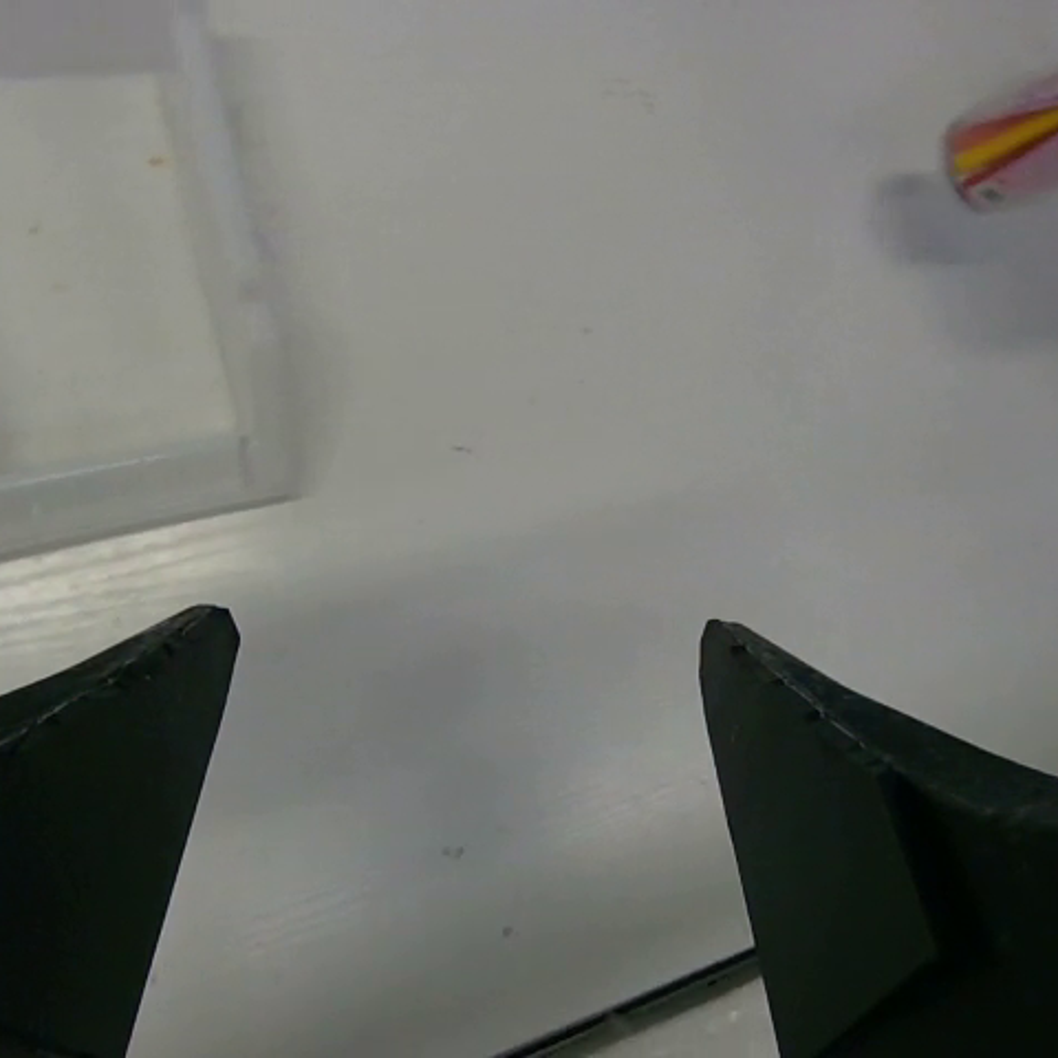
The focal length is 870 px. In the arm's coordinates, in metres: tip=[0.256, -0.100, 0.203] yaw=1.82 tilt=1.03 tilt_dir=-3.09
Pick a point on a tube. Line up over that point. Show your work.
Tube: pixel (1037, 144)
Where the gripper would land: (325, 635)
Offset right in the picture: about 0.253 m
Offset up in the picture: about 0.190 m
Picture right, in the arm's axes = (cos(yaw), sin(yaw)) = (cos(1.82), sin(1.82)) = (-0.247, 0.969)
Picture up, in the arm's axes = (-sin(yaw), cos(yaw)) = (-0.969, -0.247)
Move = offset right * picture right + offset up * picture up = 0.253 * (-0.247, 0.969) + 0.190 * (-0.969, -0.247) = (-0.247, 0.198) m
New position = tip + move = (0.256, -0.100) + (-0.247, 0.198) = (0.009, 0.098) m
Length of the move = sqrt((-0.247)^2 + 0.198^2) = 0.317 m
Lined up before the move (within 0.02 m)? 0.317 >= 0.02, so no
